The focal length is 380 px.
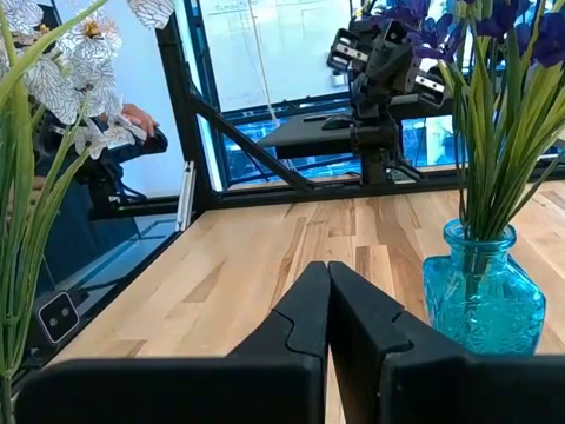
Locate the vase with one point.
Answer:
[484,296]

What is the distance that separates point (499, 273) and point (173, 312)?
14.15 inches

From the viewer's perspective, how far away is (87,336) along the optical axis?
1.443 ft

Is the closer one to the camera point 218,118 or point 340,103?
point 218,118

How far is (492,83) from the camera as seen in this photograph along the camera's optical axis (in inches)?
8.09

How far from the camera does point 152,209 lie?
0.871 metres

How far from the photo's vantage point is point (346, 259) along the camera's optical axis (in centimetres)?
52.5

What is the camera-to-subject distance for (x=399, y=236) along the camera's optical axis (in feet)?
1.877

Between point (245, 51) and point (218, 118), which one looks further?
point (245, 51)

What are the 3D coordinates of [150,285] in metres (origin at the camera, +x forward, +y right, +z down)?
(0.539, -0.185, 0.103)

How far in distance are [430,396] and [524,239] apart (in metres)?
0.552

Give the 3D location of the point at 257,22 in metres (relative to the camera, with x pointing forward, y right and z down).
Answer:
(3.132, -0.204, -1.546)

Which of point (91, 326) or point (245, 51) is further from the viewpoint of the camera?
point (245, 51)

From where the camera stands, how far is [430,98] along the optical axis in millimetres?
556

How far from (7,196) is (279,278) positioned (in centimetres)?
36.4

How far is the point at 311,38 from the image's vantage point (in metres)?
3.161

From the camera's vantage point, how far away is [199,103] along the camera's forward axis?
2.506 feet

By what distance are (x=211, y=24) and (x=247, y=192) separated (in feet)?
9.162
